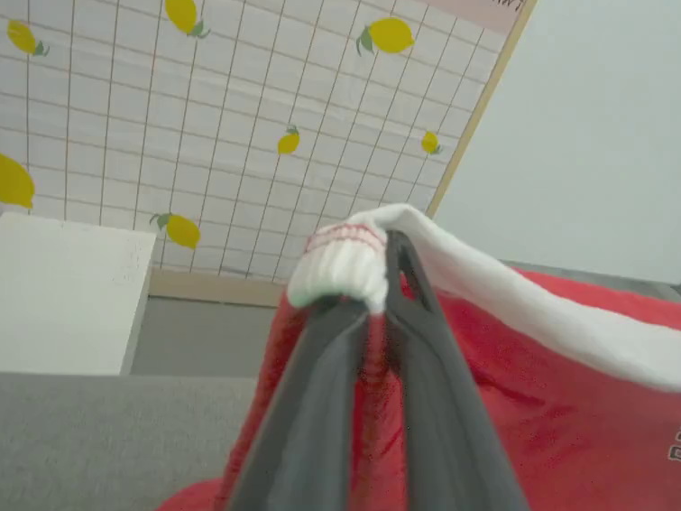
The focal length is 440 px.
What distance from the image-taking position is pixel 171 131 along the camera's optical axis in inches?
25.46

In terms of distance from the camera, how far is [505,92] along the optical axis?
0.866m

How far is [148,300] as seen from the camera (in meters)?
0.819

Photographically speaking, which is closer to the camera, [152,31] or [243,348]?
[152,31]

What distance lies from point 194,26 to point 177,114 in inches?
4.99

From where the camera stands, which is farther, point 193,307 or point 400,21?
point 193,307

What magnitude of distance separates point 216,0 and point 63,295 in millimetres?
439

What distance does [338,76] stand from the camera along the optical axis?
64.1 cm

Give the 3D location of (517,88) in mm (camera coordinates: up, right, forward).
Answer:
(344, 364, 866)

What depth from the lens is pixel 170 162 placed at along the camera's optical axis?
2.222 ft

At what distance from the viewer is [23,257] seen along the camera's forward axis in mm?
630

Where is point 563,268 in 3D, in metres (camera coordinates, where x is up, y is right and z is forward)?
(-0.037, 0.636, 1.240)

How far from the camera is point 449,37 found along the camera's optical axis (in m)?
0.636

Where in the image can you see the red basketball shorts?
(594, 448)

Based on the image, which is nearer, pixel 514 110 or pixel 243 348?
pixel 243 348

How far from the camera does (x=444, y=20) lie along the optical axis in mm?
620

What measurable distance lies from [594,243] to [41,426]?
130.9 cm

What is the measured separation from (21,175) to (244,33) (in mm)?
392
